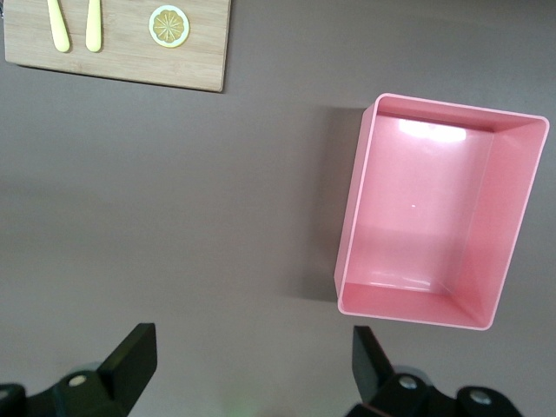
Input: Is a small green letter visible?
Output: nope
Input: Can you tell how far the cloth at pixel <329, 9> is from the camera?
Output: I can't see the cloth here.
Input: Distance, point <495, 327> to point <440, 335>?
Output: About 0.104 m, straight-line.
